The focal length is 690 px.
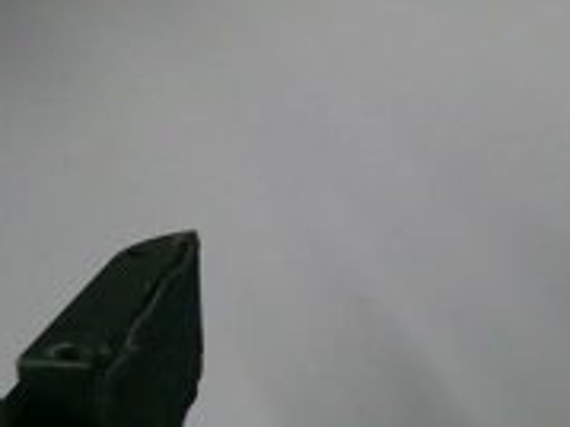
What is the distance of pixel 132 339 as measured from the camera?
77 millimetres

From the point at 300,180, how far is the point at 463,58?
0.078m

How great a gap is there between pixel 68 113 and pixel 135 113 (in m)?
0.029

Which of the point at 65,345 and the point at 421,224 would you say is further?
the point at 421,224

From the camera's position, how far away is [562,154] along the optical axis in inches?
8.54

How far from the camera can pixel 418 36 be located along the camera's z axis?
264mm

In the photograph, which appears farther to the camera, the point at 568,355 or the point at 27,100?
the point at 27,100

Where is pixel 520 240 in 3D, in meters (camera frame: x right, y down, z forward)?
(0.071, 0.008, 0.202)

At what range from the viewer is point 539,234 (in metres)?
0.202

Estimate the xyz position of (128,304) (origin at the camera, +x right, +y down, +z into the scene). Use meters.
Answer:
(-0.018, 0.011, 0.082)

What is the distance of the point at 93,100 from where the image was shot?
283 mm

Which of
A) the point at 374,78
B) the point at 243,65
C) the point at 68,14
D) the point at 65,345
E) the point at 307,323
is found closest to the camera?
the point at 65,345

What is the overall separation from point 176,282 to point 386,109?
16.8 centimetres

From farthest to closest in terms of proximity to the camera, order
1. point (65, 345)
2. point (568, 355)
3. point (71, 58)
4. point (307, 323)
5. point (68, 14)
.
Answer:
point (68, 14), point (71, 58), point (307, 323), point (568, 355), point (65, 345)

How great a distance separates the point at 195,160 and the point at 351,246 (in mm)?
70

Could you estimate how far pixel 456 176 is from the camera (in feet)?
0.726

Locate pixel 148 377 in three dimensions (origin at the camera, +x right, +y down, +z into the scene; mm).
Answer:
(-15, 19, 81)

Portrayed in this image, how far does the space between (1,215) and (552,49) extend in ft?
0.679

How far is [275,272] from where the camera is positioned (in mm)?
215

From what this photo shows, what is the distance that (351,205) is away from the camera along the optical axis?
224mm

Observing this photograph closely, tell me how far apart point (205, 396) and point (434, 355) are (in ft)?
0.213

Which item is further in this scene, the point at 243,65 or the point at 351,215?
the point at 243,65

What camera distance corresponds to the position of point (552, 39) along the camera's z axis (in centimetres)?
24.8
